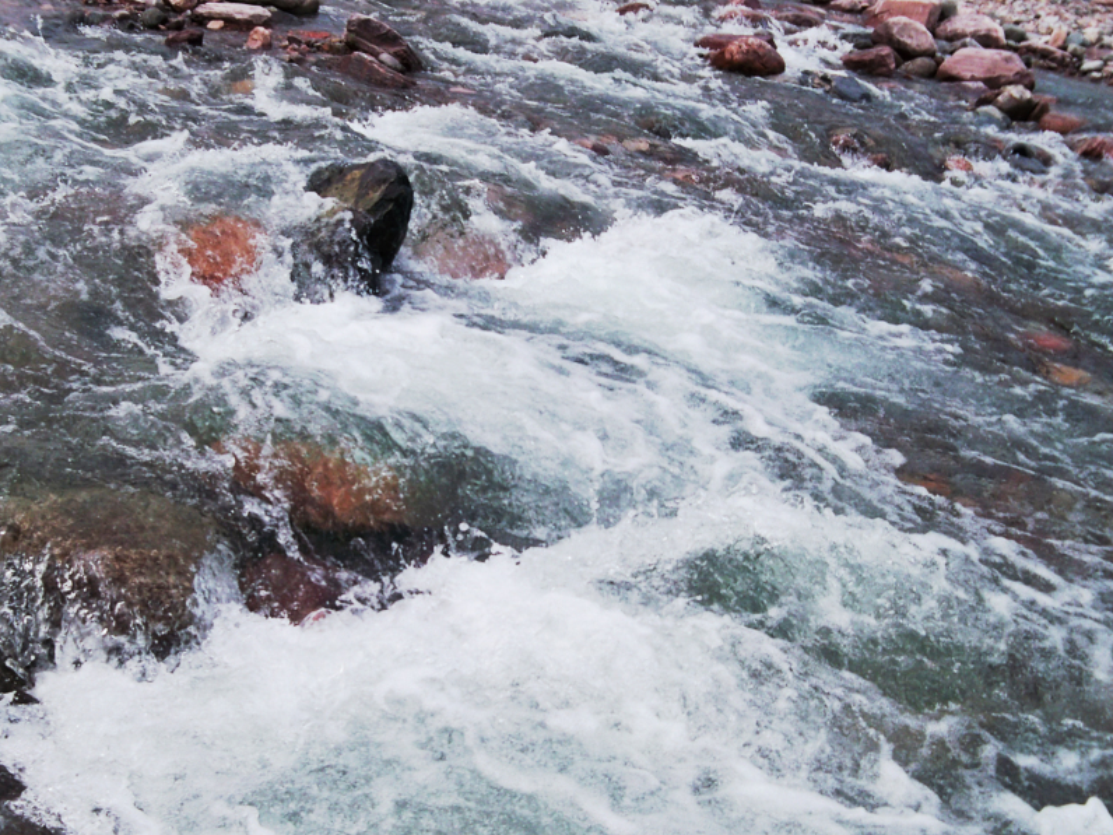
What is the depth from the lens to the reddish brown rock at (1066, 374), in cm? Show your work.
Edge pixels: (1041, 369), (1089, 381)
Real size across the view ~ 35.7 cm
Size in the image = sqrt((1089 - 1041)**2 + (381 - 369)**2) = 49 px
Focal length ~ 890 px
Depth = focal length * real size / size in the image = 890 * 35.7 / 49 = 648.4 cm
